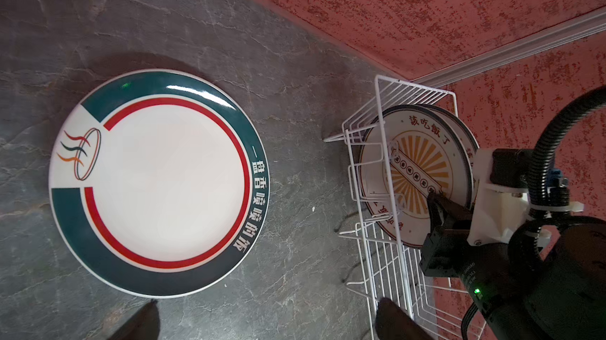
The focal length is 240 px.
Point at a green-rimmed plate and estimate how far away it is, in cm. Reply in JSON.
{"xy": [166, 182], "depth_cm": 24.0}
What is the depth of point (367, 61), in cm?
52.7
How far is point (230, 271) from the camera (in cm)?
25.3
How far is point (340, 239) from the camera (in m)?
0.405
